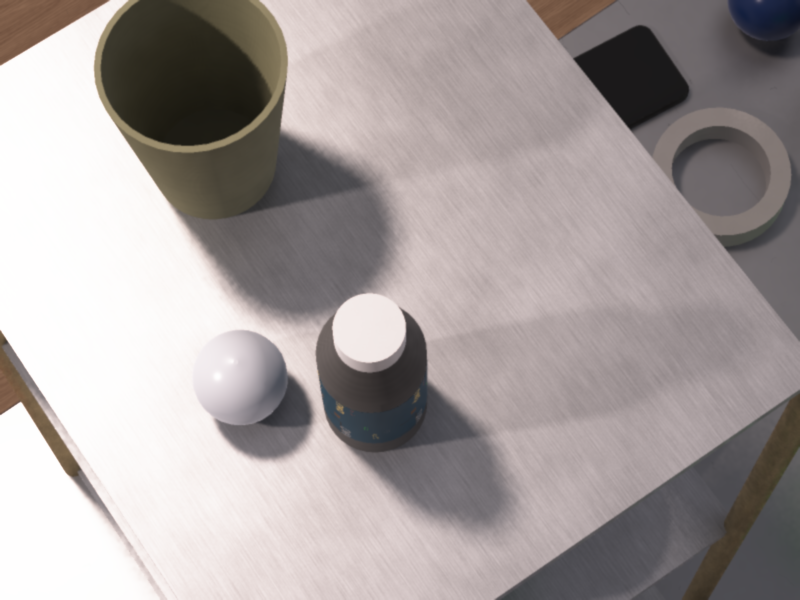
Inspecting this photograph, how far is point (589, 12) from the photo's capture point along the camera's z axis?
8.595 feet

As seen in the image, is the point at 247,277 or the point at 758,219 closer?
the point at 247,277

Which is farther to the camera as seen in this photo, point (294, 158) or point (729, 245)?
point (729, 245)

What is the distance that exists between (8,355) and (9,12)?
4.778 feet

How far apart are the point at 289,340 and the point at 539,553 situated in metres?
0.15

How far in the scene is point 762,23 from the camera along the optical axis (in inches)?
63.17

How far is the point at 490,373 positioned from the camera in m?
0.95

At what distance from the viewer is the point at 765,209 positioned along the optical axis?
1.57m

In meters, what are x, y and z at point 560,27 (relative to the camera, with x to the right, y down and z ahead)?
(0.203, -0.345, 2.613)

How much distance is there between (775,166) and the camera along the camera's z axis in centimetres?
158.7

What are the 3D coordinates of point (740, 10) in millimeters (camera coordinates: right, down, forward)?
(266, -226, 1610)

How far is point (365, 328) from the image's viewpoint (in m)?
0.85

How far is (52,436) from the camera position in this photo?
1.44 metres

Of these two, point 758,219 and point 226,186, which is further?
point 758,219

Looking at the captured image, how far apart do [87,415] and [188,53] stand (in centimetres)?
17.2

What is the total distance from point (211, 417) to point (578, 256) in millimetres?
186

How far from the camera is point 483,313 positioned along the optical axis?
95.7 centimetres
